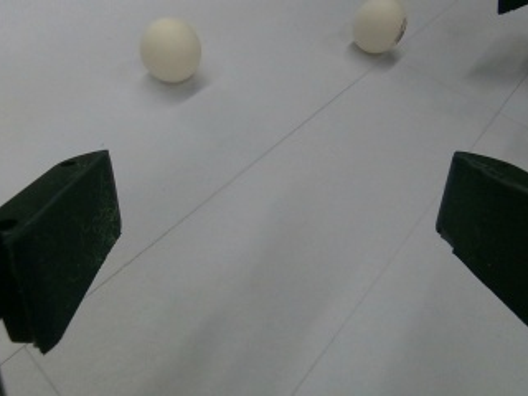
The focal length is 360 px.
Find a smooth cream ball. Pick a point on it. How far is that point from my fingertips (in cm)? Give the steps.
Where the fingertips would meet: pixel (271, 182), depth ~ 10.8 cm
Smooth cream ball: pixel (169, 45), depth ~ 22.0 cm
Forward = object depth - fingertip depth = 22.0 - 10.8 = 11.2 cm
Right of the fingertips ~ -5.8 cm
Down from the fingertips ~ -8.9 cm
Distance = sqrt(forward**2 + right**2 + down**2) = sqrt(11.2**2 + (-5.8)**2 + (-8.9)**2) = 15.4 cm
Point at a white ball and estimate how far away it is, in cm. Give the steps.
Pixel: (370, 20)
Opposite edges: (353, 26), (405, 26)
Size in pixels = 405 - 353 = 52 px
True size ~ 3.7 cm
Distance from the camera = focal length * true size / size in pixels = 360 * 3.7 / 52 = 25.6 cm
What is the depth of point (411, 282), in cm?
17.5
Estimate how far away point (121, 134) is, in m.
0.215
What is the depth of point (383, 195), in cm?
20.6
